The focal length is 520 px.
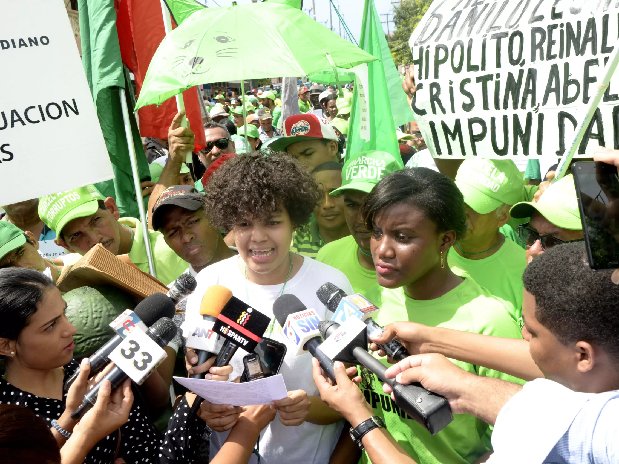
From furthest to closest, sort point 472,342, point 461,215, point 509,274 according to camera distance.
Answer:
point 509,274 > point 461,215 > point 472,342

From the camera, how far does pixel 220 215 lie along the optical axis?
272cm

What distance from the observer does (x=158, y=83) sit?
133 inches

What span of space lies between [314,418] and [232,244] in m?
1.62

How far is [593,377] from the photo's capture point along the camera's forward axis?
1.48 m

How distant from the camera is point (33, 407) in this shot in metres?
2.14

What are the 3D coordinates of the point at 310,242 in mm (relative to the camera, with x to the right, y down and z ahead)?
(12, 85, 4098)

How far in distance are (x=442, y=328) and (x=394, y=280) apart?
0.37 metres

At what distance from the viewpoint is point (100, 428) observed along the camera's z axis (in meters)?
1.87

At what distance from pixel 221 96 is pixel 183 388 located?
20.7m

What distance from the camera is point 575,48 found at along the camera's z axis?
291 cm

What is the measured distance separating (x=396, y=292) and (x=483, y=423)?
0.72 meters

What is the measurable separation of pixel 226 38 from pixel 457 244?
202 centimetres

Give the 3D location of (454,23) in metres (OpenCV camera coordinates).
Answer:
(0.92, -1.32, 3.30)

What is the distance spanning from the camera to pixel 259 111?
12237 mm

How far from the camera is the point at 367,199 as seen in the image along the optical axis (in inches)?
105

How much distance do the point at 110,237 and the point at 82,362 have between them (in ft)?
7.02

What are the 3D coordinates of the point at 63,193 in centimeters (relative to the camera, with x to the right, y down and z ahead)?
(-184, -29, 395)

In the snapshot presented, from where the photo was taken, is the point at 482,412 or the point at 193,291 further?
the point at 193,291

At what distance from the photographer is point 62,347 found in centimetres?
220

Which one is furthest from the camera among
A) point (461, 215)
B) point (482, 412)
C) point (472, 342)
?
point (461, 215)

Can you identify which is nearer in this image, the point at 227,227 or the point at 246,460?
the point at 246,460

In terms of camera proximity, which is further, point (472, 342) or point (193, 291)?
point (193, 291)
